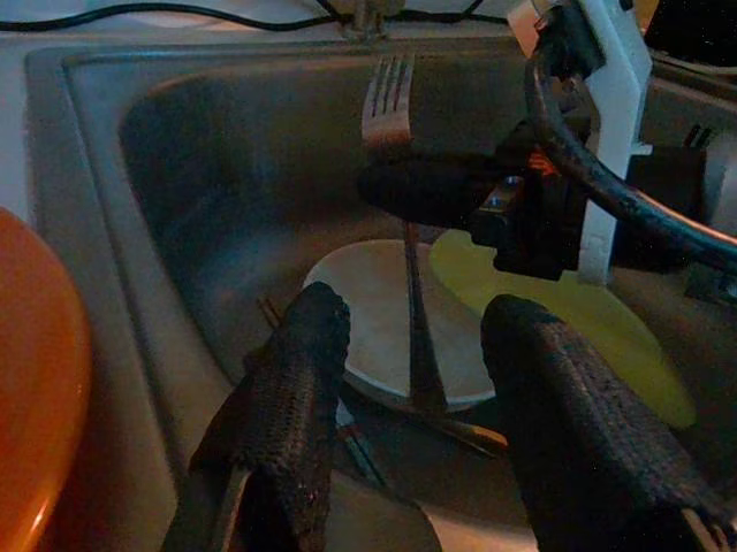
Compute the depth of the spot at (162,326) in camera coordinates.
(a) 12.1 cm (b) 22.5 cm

a

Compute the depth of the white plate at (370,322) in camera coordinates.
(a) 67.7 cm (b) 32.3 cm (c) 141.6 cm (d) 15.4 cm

b

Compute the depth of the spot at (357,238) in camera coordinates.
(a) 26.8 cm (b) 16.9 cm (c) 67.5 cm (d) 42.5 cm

d

